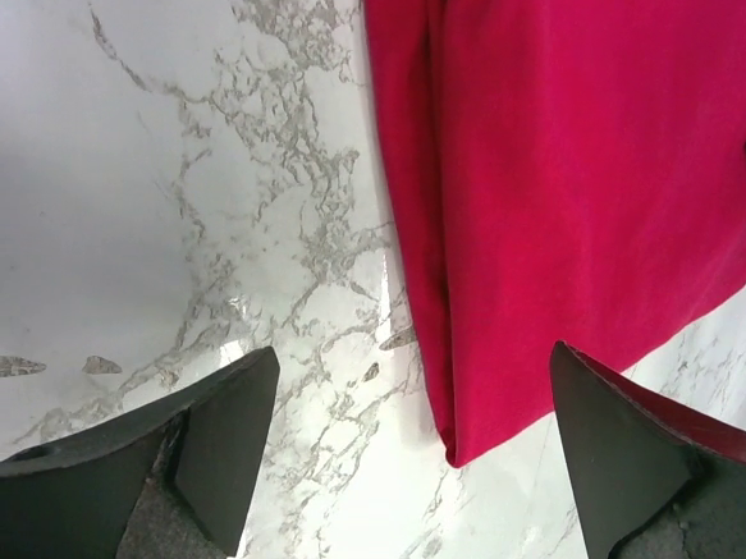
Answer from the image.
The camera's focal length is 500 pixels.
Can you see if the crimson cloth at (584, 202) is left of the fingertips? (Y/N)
N
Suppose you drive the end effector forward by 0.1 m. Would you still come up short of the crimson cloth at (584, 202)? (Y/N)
N
